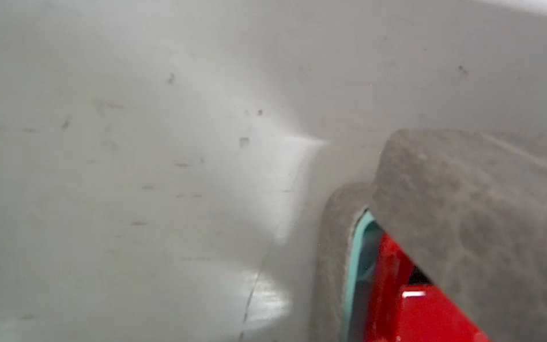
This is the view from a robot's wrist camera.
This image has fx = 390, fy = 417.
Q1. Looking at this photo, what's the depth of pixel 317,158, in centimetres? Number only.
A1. 9.7

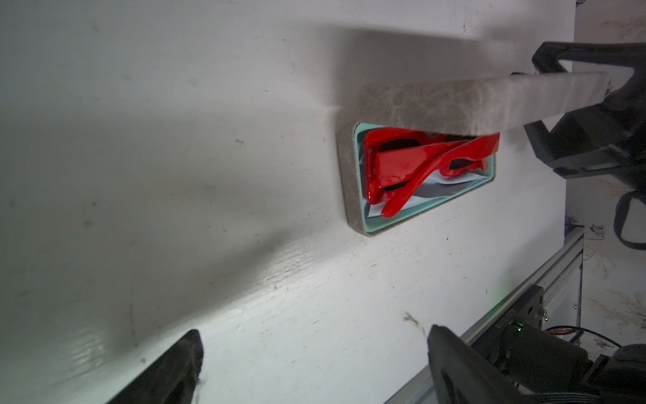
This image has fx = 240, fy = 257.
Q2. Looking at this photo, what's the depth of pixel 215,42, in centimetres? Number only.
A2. 10.9

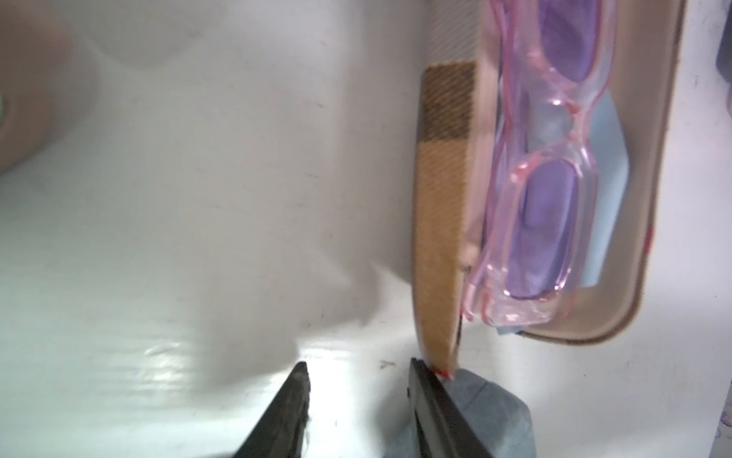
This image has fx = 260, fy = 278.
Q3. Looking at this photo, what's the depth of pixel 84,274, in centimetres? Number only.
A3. 7.6

